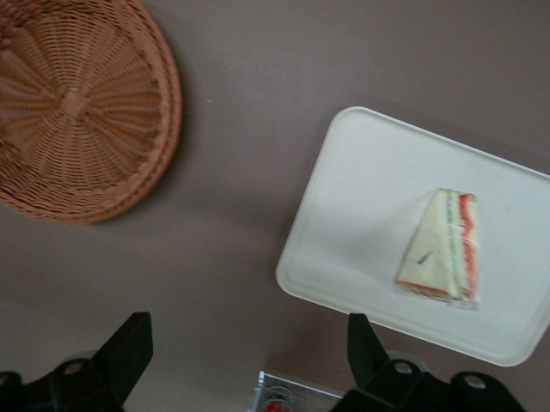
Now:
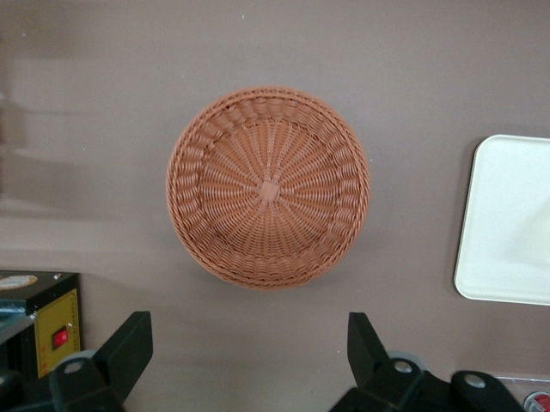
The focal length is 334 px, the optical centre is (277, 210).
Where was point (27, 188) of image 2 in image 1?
out of view
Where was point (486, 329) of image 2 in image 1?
[305, 333]
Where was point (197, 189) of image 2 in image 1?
out of view
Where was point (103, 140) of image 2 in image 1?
out of view
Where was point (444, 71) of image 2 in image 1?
[318, 10]
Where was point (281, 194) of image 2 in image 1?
[87, 112]
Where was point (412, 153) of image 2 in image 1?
[259, 104]
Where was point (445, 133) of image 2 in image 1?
[303, 90]
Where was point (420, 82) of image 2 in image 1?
[286, 17]
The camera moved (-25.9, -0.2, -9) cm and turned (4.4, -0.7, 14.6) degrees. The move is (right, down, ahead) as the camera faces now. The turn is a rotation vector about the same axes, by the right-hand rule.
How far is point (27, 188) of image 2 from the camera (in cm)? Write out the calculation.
In image 1: out of view, so can't triangulate
Estimated depth ≈ 54.1 cm
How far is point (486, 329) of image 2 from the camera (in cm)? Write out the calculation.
In image 1: (305, 333)
Lens distortion: small
Corrected for the turn = (305, 333) rotated by (-4.4, 0.7, -14.6) degrees = (344, 351)
Shift in x = 344 − 486 = -142 px
Pixels from centre = 344 − 277 = 67 px
Depth = (focal length × move right − pixels from centre × move ahead) ÷ shift = (334 × (-25.9) − 67 × (-9)) ÷ (-142) = (-8650.6 − (-603)) ÷ (-142) = -8047.6 ÷ (-142) = 56.7 cm
